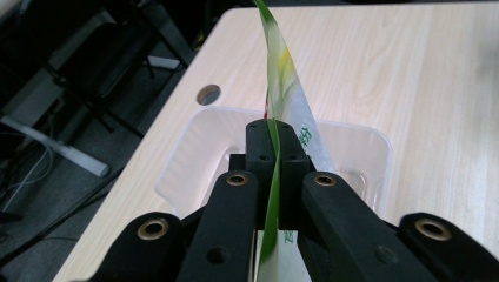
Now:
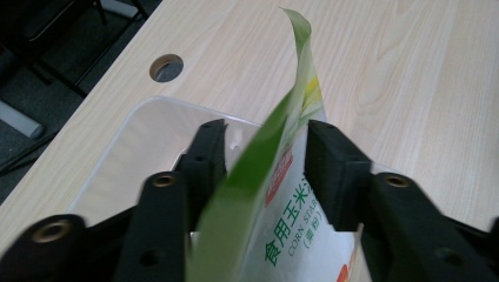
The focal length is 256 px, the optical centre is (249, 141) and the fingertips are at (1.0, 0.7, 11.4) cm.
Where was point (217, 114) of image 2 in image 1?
[257, 113]
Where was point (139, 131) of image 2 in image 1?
[193, 138]
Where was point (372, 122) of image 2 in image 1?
[368, 110]
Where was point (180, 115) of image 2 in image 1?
[223, 121]
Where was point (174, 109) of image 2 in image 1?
[219, 117]
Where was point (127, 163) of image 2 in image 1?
[186, 167]
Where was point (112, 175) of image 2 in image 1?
[177, 173]
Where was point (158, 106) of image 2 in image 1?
[207, 114]
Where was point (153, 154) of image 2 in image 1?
[202, 159]
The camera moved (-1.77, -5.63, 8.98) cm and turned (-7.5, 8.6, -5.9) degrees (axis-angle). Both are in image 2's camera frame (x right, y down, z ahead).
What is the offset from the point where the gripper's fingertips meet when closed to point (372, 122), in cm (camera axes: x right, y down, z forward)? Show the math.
Same point in image 1: (368, 110)
Lens distortion: small
With the camera's turn undone = (368, 110) rotated by (7.5, -8.6, 5.9) degrees = (330, 88)
Shift in x = 330 − 372 = -42 px
Pixels from centre = 330 − 249 = 81 px
Depth = (focal length × move right − pixels from centre × move ahead) / shift = (256 × (-1.77) − 81 × 8.98) / (-42) = (-453.12 − 727.38) / (-42) = -1180.5 / (-42) = 28.1 cm
Right of the camera = (x − centre x) × depth / focal length = (372 − 249) × 28.1 / 256 = 13.5 cm
Down from the camera = (y − centre y) × depth / focal length = (122 − 141) × 28.1 / 256 = -2.1 cm
Offset = (right, down, depth) − fingertips = (13.5, -2.1, 28.1) − (1.0, 0.7, 11.4) = (12.5, -2.8, 16.7) cm
Between the fingers? no
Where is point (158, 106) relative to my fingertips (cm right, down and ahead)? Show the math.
Same point in image 1: (207, 114)
Lens distortion: small
With the camera's turn undone = (207, 114) rotated by (7.5, -8.6, 5.9) degrees = (170, 71)
Shift in y = 71 − 106 = -35 px
Pixels from centre = 71 − 141 = -70 px
Depth = (focal length × move down − pixels from centre × move ahead) / shift = (256 × (-5.63) − (-70) × 8.98) / (-35) = (-1441.28 − (-628.6)) / (-35) = -812.68 / (-35) = 23.2 cm
Right of the camera = (x − centre x) × depth / focal length = (158 − 249) × 23.2 / 256 = -8.2 cm
Down from the camera = (y − centre y) × depth / focal length = (106 − 141) × 23.2 / 256 = -3.2 cm
Offset = (right, down, depth) − fingertips = (-8.2, -3.2, 23.2) − (1.0, 0.7, 11.4) = (-9.2, -3.9, 11.8) cm
Between the fingers? no
